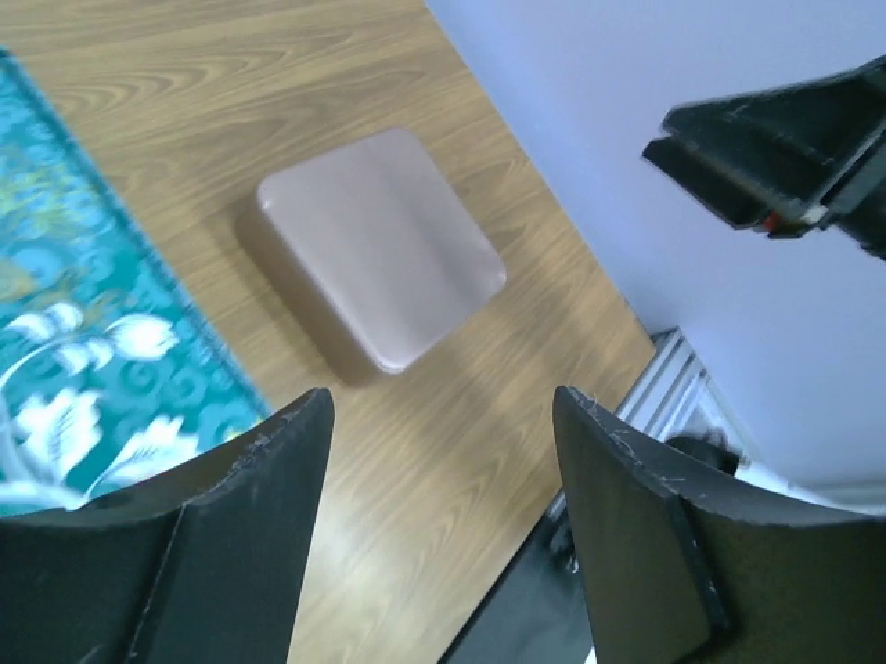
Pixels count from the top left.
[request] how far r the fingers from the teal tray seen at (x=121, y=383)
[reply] roughly 30.6 cm
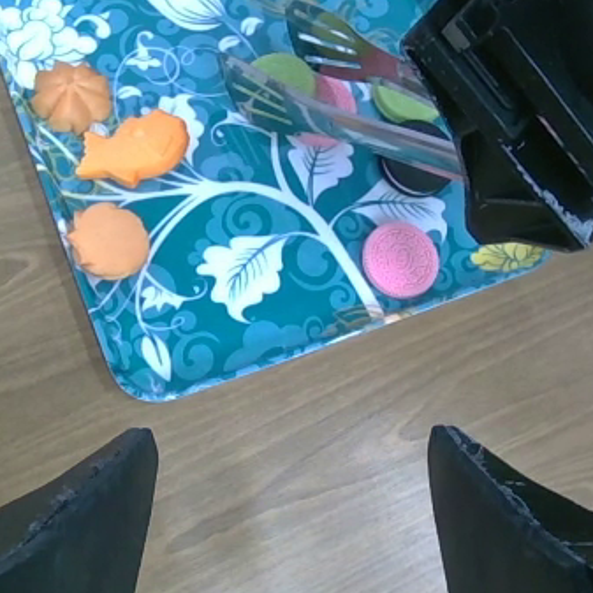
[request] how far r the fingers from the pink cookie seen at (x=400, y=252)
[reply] roughly 25.6 cm
